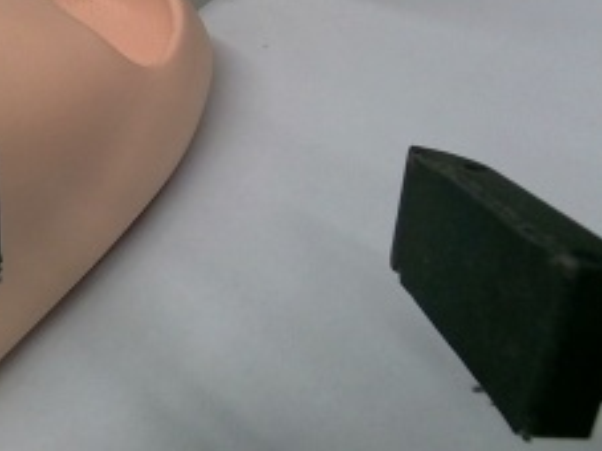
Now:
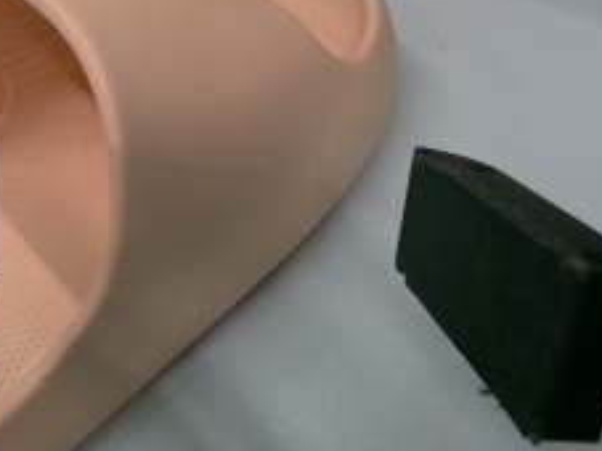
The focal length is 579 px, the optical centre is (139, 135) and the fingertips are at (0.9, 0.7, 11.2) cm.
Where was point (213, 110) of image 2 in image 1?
[6, 125]
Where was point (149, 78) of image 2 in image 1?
out of view
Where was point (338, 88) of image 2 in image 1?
[139, 92]
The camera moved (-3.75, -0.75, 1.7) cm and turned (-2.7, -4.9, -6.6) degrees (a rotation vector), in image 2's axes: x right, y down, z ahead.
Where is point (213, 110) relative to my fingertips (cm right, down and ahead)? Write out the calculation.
Match in image 1: (6, 125)
Lens distortion: small
With the camera's turn undone = (6, 125) rotated by (2.7, 4.9, 6.6) degrees = (60, 86)
Shift in x = 60 - 213 = -153 px
Pixels from centre = 60 - 139 = -79 px
Depth = (focal length · move right - pixels from centre · move ahead) / shift = (579 · (-3.75) - (-79) · 1.7) / (-153) = (-2171.25 - (-134.3)) / (-153) = -2036.95 / (-153) = 13.3 cm
Right of the camera = (x - centre x) · depth / focal length = (213 - 139) · 13.3 / 579 = 1.7 cm
Down from the camera = (y - centre y) · depth / focal length = (110 - 135) · 13.3 / 579 = -0.6 cm
From the fingertips = (right, down, depth) - fingertips = (1.7, -0.6, 13.3) - (0.9, 0.7, 11.2) = (0.8, -1.3, 2.1) cm
Between the fingers? no
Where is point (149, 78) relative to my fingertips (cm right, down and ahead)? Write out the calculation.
Match in image 1: out of view, so can't triangulate
Depth ≈ 12.6 cm
Right of the camera = (x - centre x) · depth / focal length = (149 - 139) · 12.6 / 579 = 0.2 cm
Down from the camera = (y - centre y) · depth / focal length = (78 - 135) · 12.6 / 579 = -1.2 cm
From the fingertips = (right, down, depth) - fingertips = (0.2, -1.2, 12.6) - (0.9, 0.7, 11.2) = (-0.7, -1.9, 1.4) cm
Between the fingers? no
